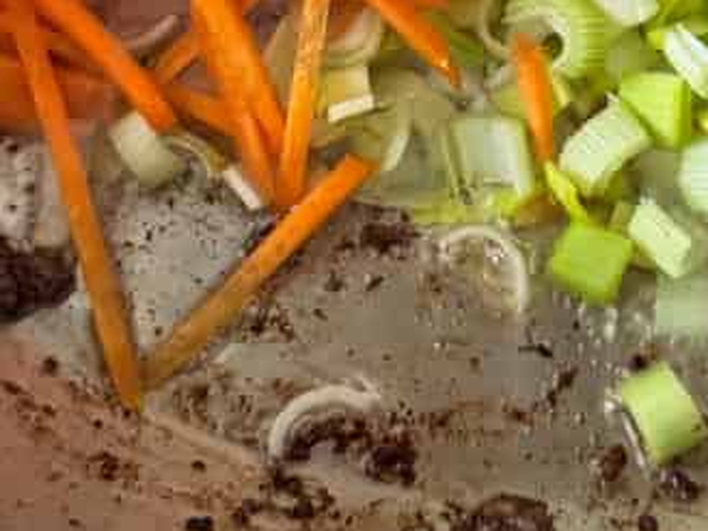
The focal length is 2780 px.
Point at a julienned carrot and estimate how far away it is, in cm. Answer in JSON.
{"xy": [80, 212], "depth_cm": 40.1}
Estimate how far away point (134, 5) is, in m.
0.420
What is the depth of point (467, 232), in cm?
41.2
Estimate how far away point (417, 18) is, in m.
0.410
